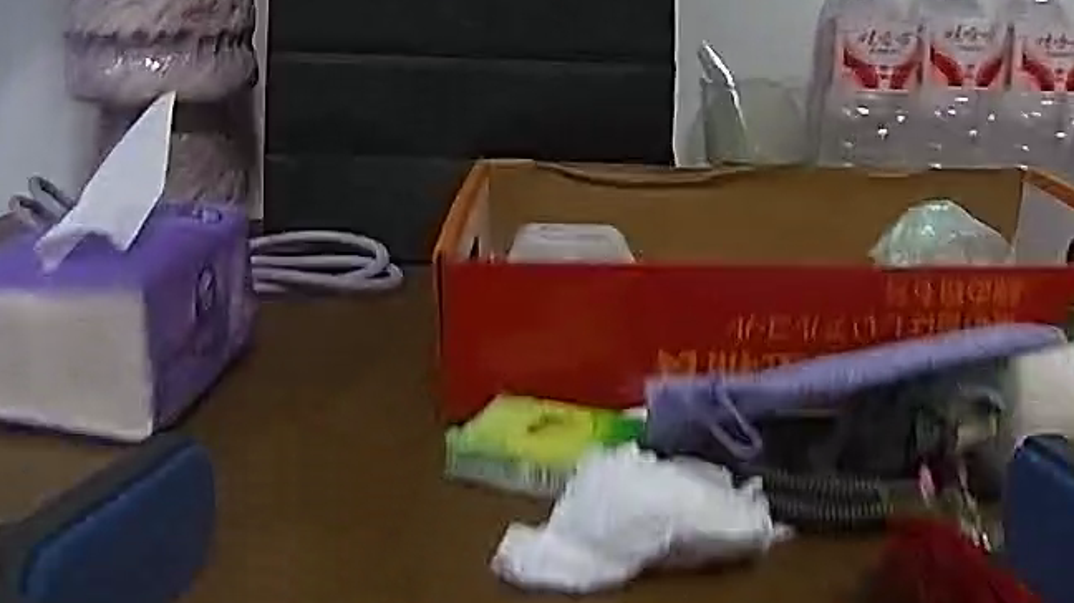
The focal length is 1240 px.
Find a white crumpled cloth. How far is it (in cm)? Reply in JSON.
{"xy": [635, 524], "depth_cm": 36.3}
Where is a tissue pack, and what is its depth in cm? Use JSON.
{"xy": [96, 333], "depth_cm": 44.2}
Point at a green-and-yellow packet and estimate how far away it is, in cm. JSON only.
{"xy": [536, 441], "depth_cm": 43.0}
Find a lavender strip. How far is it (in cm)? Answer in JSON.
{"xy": [851, 375], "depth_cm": 39.2}
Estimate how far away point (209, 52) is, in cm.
74.9
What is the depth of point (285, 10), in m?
0.73
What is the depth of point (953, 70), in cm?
80.4
